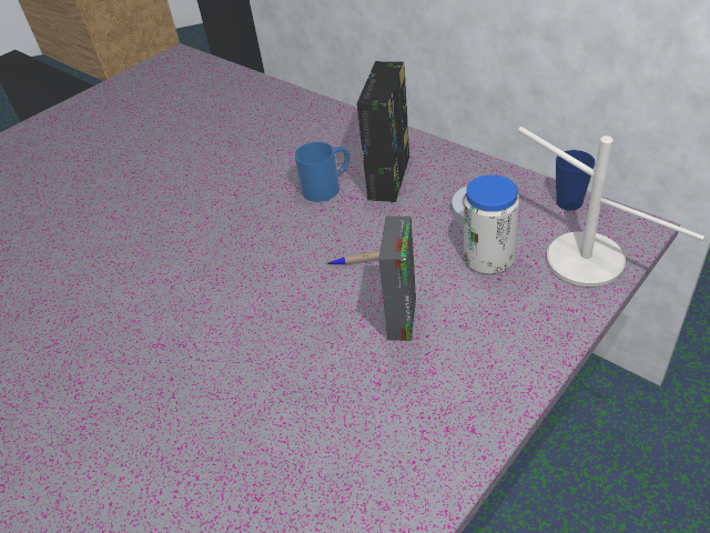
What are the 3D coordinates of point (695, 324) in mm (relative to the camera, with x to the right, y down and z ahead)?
(1020, 175, 1980)

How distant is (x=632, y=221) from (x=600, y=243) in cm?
10.3

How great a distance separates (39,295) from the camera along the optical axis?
1.21 meters

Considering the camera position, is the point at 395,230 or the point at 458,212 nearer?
the point at 395,230

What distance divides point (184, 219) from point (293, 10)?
915 millimetres

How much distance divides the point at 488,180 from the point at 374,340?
314mm

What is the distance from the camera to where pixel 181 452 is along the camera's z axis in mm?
941

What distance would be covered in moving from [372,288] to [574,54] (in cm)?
72.8

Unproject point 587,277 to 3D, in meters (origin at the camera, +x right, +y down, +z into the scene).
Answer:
(0.379, 0.017, 1.081)

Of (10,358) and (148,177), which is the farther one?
(148,177)

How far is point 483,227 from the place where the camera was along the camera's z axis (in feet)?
3.47

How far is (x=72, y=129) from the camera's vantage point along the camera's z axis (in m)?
1.62

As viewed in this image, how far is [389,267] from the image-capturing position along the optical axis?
3.074 ft

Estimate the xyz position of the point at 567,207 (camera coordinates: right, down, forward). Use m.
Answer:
(0.391, -0.109, 1.222)

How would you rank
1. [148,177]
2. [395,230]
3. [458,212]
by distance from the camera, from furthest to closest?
[148,177] > [458,212] > [395,230]

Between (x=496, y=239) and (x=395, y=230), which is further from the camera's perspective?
(x=496, y=239)

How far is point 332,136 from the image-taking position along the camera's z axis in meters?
1.49

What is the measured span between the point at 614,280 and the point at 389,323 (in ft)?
1.25

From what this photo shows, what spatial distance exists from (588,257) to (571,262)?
0.03 meters

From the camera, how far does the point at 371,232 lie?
1239mm

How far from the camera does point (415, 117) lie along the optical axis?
1.87 metres

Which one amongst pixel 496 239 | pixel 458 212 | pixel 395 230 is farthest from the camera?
pixel 458 212

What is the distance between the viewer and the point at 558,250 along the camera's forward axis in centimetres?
113.3
